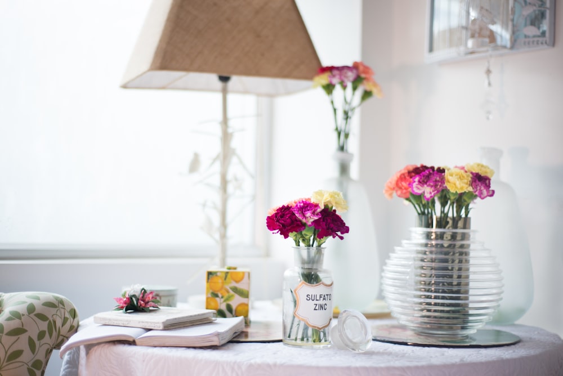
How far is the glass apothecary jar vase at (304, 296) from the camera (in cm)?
107.9
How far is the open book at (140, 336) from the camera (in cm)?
104.0
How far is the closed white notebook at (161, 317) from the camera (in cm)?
112.8
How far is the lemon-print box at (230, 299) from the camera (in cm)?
130.9
